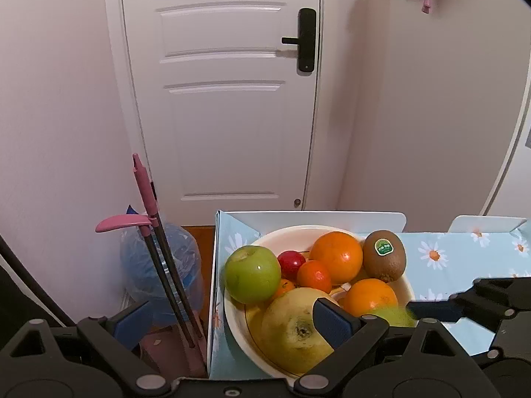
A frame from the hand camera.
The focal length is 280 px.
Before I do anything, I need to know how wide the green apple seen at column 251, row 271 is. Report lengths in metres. I'd estimate 0.05 metres.
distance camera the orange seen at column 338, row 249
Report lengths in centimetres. The depth is 27 centimetres.
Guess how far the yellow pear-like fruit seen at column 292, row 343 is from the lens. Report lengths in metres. Approximately 0.19 metres.
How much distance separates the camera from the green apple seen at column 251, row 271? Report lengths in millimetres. Maybe 233 millimetres.
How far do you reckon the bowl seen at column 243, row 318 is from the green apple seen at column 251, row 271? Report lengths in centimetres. About 5 centimetres, straight-line.
